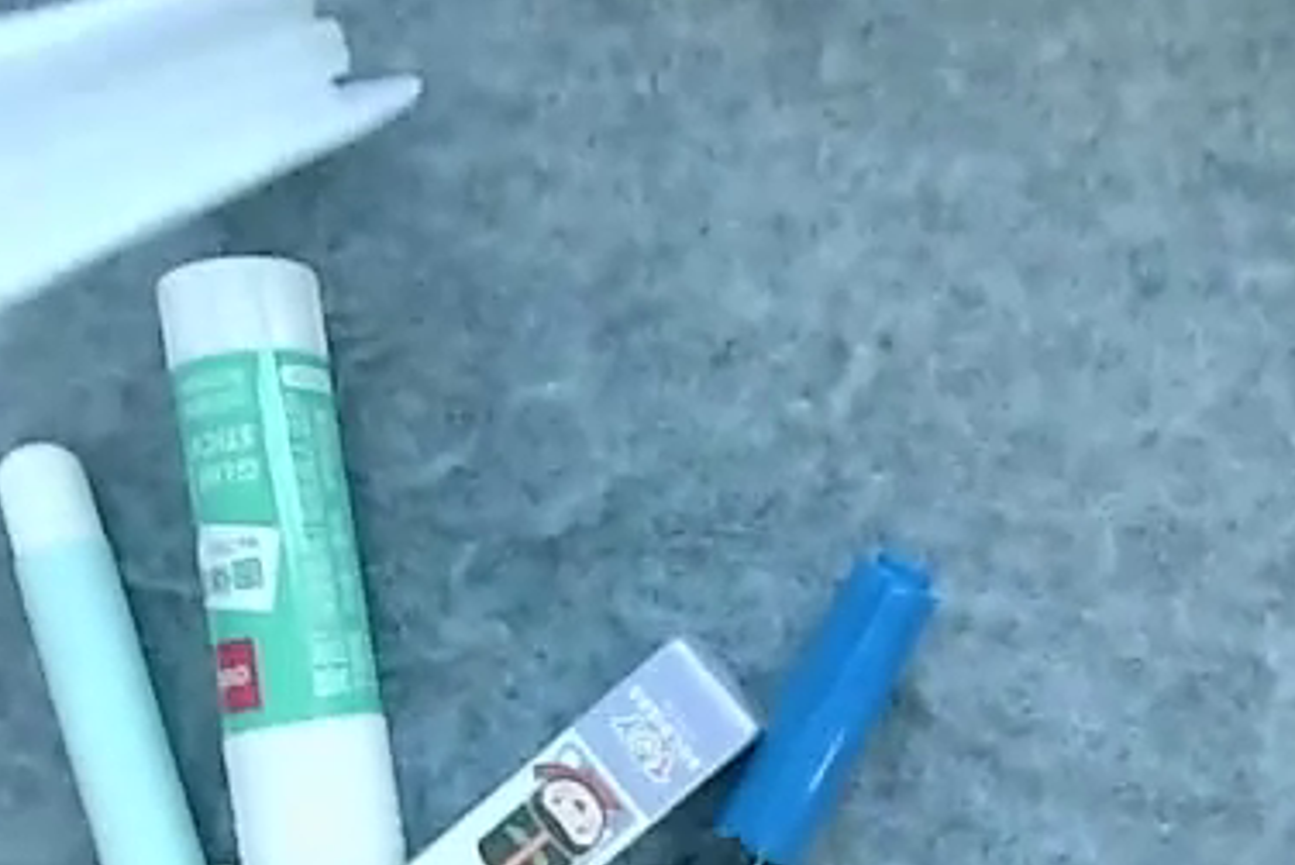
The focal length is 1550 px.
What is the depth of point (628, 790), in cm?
18.9
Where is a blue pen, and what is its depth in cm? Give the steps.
Pixel: (831, 704)
Endpoints: (775, 700), (860, 746)
Span in pixels = sqrt((860 - 775)^2 + (746 - 700)^2) = 97 px
True span: about 1.2 cm
Distance from the camera = focal length * true span / span in pixels = 1550 * 1.2 / 97 = 19.2 cm
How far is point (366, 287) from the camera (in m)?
0.213
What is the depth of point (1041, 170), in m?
0.203
